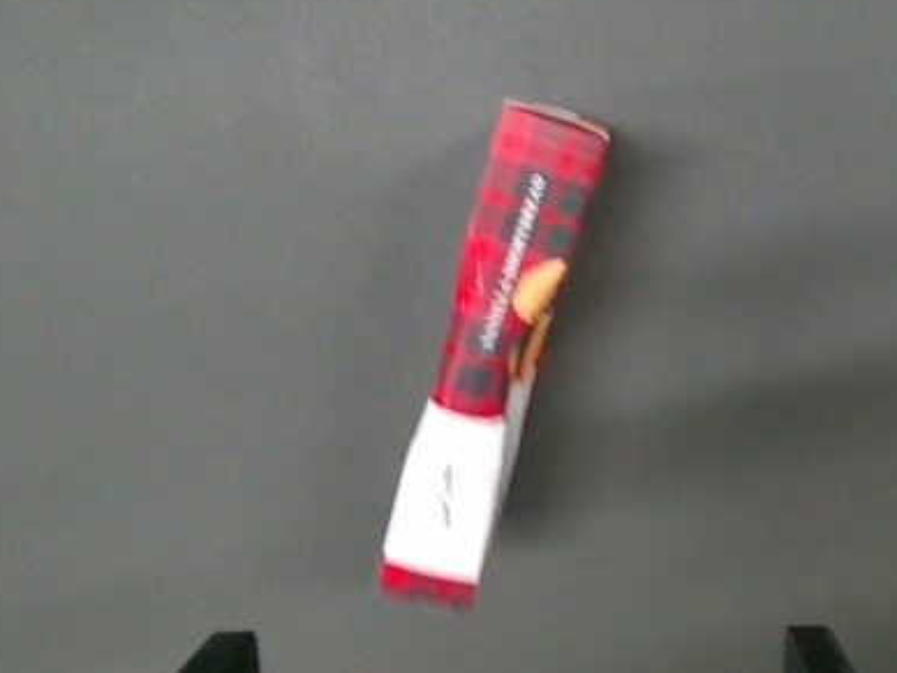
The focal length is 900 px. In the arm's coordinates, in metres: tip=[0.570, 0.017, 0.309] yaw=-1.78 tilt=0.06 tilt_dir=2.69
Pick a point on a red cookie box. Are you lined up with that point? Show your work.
Red cookie box: pixel (495, 357)
Where the gripper would land: (563, 318)
Offset right in the image ≈ -0.023 m
Offset up in the image ≈ 0.006 m, after correcting for the viewing angle (in raw pixels, the point is below the landing spot)
Image right, in the arm's axes = (cos(yaw), sin(yaw)) = (cos(-1.78), sin(-1.78)) = (-0.208, -0.978)
Image up, in the arm's axes = (-sin(yaw), cos(yaw)) = (0.978, -0.208)
Move = offset right × image right + offset up × image up = -0.023 × (-0.208, -0.978) + 0.006 × (0.978, -0.208) = (0.011, 0.021) m
Target = tip + move = (0.570, 0.017) + (0.011, 0.021) = (0.581, 0.038) m
Length of the move = √(0.011² + 0.021²) = 0.024 m
Lined up (within 0.02 m)? 0.024 ≥ 0.02, so no
